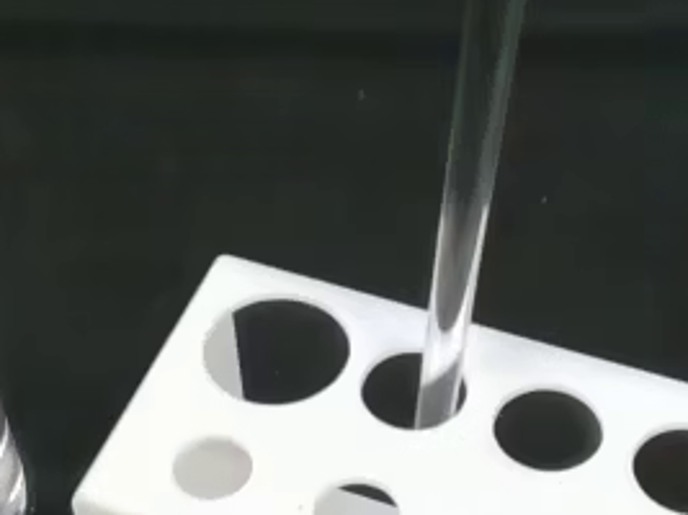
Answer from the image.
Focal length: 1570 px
The distance from the camera to the surface at [423, 418] comes out to 31.4cm.
The distance from the camera to the surface at [532, 101] is 50.5cm.
Between the surface at [423, 418] and the surface at [410, 341], the distance is 2.1cm.
The depth of the surface at [493, 99] is 24.5cm.
The real-world distance between the surface at [171, 446] and the surface at [493, 99] is approximately 10.8cm.
For the surface at [410, 341] versus the surface at [176, 168], the deeper object is the surface at [176, 168].
Looking at the surface at [171, 446] and the surface at [681, 75], the one further back is the surface at [681, 75].
